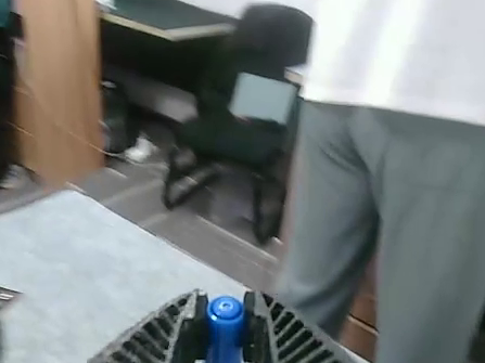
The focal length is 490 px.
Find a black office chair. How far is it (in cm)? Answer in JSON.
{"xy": [228, 140], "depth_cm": 161.1}
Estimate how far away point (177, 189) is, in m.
1.79
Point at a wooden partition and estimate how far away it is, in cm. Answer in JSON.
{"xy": [54, 67], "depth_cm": 169.5}
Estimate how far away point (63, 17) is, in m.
1.60
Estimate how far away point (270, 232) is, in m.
1.72
